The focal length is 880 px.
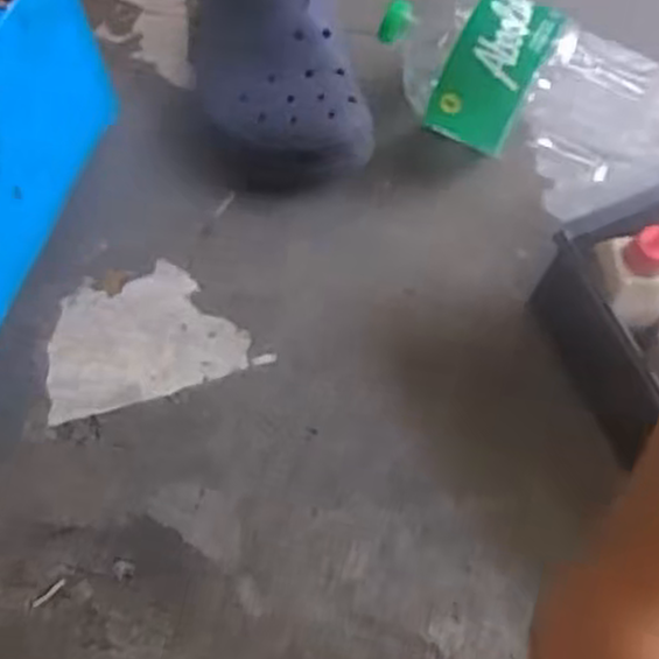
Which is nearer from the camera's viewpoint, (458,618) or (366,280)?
(458,618)

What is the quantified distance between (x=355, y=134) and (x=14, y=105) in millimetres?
236

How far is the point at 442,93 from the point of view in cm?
66.0

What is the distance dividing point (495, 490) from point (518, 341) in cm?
10.8

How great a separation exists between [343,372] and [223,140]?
0.681 feet

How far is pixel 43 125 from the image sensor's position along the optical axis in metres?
0.603

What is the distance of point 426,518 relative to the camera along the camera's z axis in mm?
587

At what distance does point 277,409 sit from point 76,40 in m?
0.290

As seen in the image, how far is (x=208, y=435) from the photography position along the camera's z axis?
601 millimetres

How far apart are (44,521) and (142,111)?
335 millimetres

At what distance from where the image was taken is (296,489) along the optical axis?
59.2 centimetres

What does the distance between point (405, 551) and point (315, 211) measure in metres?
0.259

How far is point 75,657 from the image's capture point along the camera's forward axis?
20.80 inches

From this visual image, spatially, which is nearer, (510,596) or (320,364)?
(510,596)

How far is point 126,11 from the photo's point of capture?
0.757 m

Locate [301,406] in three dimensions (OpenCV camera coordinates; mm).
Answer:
(-20, 54, 614)

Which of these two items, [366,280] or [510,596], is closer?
[510,596]

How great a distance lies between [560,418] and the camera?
616 mm

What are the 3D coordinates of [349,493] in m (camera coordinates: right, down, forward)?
(0.013, 0.112, 0.592)

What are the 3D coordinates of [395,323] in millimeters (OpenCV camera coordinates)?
(46, -3, 646)

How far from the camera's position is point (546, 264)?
0.664 metres
